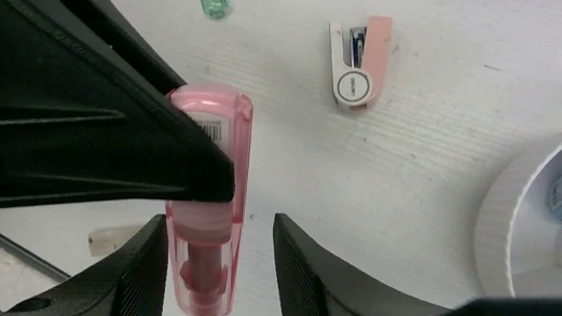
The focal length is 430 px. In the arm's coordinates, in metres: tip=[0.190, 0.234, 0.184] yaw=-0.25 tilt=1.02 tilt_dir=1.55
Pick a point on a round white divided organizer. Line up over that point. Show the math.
Round white divided organizer: pixel (530, 228)
Spot straight below the gripper: (221, 215)
Offset right in the picture ≈ 0.137 m
Offset up in the picture ≈ -0.010 m
Picture right, in the arm's axes = (cos(yaw), sin(yaw)) = (cos(-0.25), sin(-0.25)) = (0.969, -0.247)
Picture up, in the arm's axes = (-sin(yaw), cos(yaw)) = (0.247, 0.969)
Move = offset right × picture right + offset up × picture up = 0.137 × (0.969, -0.247) + (-0.010) × (0.247, 0.969) = (0.130, -0.044) m
New position = tip + move = (0.190, 0.234) + (0.130, -0.044) = (0.320, 0.190) m
Length of the move = √(0.130² + (-0.044)²) = 0.137 m
Lined up already (within 0.02 m)? 0.137 ≥ 0.02, so no
